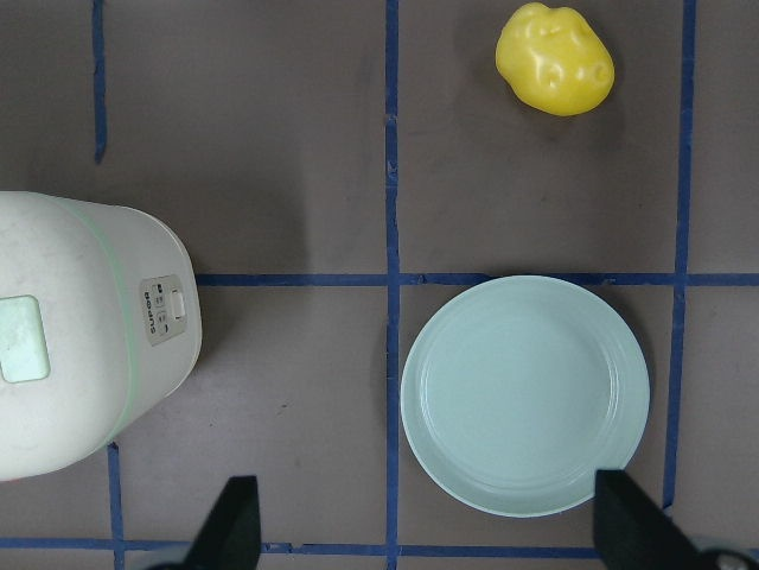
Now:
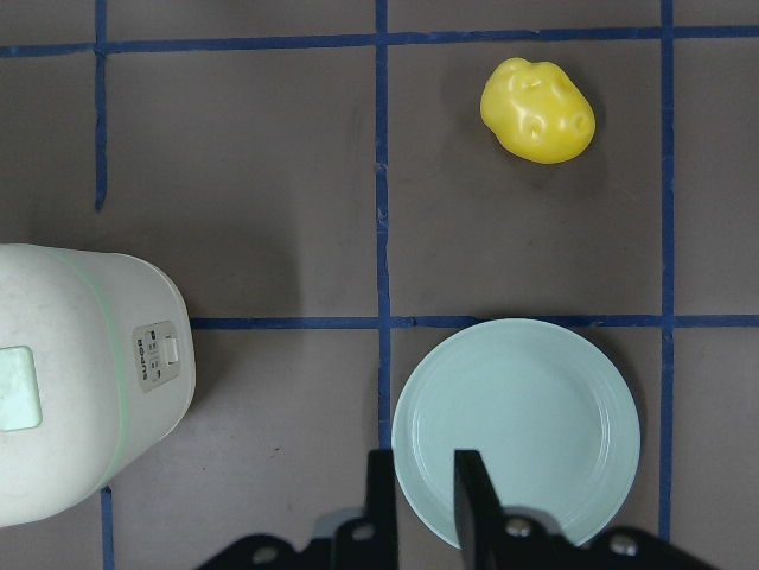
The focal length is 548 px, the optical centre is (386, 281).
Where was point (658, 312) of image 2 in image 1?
[671, 271]
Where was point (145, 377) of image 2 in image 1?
[152, 330]
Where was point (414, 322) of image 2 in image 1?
[424, 279]
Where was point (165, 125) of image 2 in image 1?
[166, 73]
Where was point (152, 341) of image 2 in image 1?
[159, 294]
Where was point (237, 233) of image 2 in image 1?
[242, 187]
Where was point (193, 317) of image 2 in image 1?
[199, 273]
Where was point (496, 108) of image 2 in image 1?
[512, 56]
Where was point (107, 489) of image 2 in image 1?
[113, 445]
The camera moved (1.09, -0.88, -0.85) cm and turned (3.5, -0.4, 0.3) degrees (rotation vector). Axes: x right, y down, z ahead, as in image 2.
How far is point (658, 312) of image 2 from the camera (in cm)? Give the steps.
In image 1: (671, 271)
Lens distortion: small
With the camera's turn undone = (671, 271) rotated by (-3.5, 0.4, -0.3) degrees = (676, 303)
Shift in x = 676 - 658 = 18 px
Pixels from centre = 676 - 386 = 290 px
Depth = (focal length * move right - pixels from centre * move ahead) / shift = (548 * 1.09 - 290 * (-0.85)) / 18 = (597.32 - (-246.5)) / 18 = 843.82 / 18 = 46.9 cm
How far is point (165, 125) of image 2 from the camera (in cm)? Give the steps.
In image 1: (166, 73)
Lens distortion: small
With the camera's turn undone = (166, 73) rotated by (-3.5, 0.4, -0.3) degrees = (174, 112)
Shift in y = 112 - 125 = -13 px
Pixels from centre = 112 - 281 = -169 px
Depth = (focal length * move down - pixels from centre * move ahead) / shift = (548 * (-0.88) - (-169) * (-0.85)) / (-13) = (-482.24 - 143.65) / (-13) = -625.89 / (-13) = 48.1 cm
